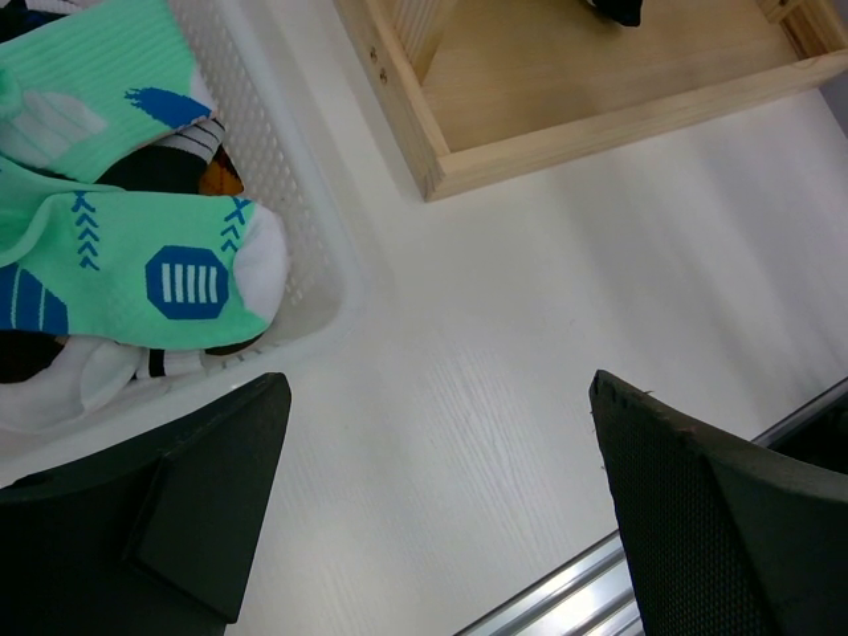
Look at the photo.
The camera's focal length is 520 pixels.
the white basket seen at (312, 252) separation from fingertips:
20 cm
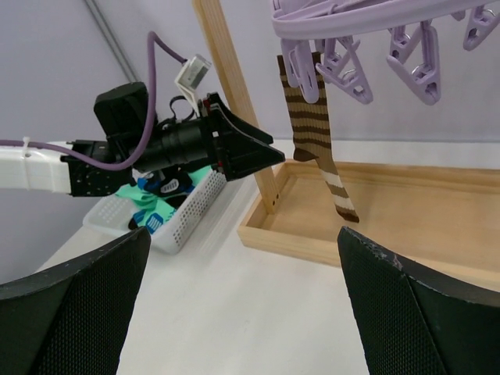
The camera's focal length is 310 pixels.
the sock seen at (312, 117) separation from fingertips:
35 cm
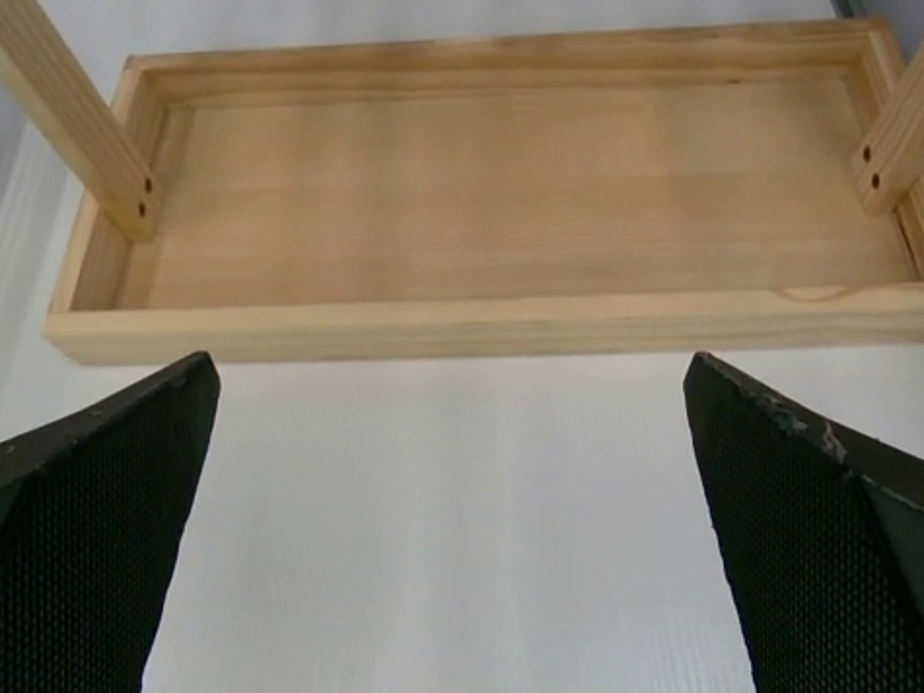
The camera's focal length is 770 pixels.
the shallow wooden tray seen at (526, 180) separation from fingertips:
42 cm
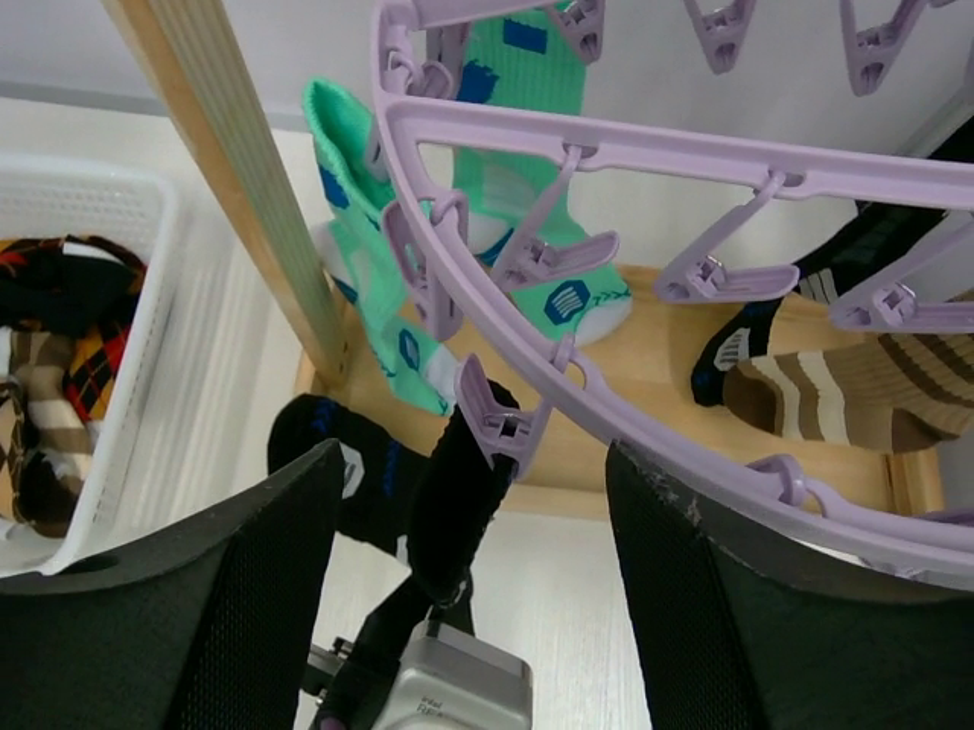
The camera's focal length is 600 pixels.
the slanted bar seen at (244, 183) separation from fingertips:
20 cm
